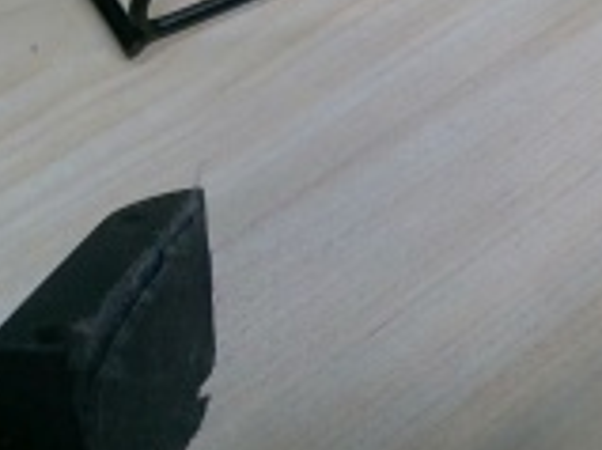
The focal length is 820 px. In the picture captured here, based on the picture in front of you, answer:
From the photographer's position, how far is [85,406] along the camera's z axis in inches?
2.69

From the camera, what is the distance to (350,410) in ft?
0.44

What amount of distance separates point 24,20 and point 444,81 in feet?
0.28

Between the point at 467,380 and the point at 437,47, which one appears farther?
the point at 437,47

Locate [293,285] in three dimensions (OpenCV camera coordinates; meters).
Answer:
(-0.001, 0.010, 0.144)

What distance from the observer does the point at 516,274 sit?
0.14 meters

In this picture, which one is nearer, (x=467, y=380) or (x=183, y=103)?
(x=467, y=380)

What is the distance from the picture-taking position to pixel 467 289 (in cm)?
14.2

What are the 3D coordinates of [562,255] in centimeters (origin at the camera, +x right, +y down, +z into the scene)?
(4.8, 0.6, 14.5)

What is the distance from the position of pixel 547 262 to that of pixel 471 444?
0.04 m

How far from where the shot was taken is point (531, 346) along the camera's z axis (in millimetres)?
138

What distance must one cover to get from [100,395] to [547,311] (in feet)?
0.30

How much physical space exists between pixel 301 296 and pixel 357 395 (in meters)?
0.02

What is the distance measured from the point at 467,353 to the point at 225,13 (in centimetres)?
8.5

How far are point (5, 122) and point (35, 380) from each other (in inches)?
4.02

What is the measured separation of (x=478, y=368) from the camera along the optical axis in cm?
13.6

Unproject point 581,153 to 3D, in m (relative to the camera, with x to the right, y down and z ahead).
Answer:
(0.055, -0.014, 0.155)

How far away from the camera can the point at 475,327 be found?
139 millimetres

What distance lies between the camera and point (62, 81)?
6.44 inches

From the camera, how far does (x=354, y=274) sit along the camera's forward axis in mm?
144
